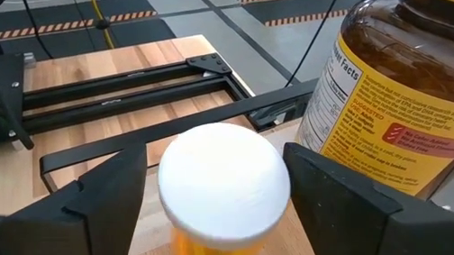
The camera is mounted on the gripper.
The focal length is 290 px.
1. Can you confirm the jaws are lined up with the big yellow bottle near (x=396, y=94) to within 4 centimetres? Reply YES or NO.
NO
